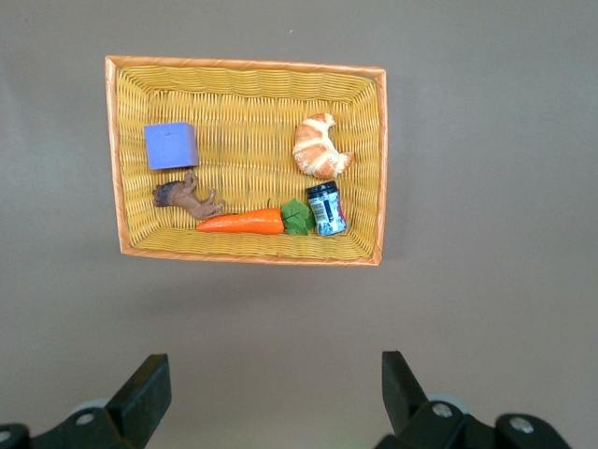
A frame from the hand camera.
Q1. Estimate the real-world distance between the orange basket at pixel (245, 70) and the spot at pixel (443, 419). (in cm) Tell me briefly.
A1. They're about 50.1 centimeters apart.

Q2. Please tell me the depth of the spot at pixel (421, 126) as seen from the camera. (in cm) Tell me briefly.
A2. The camera is 57.3 centimeters from the spot at pixel (421, 126).

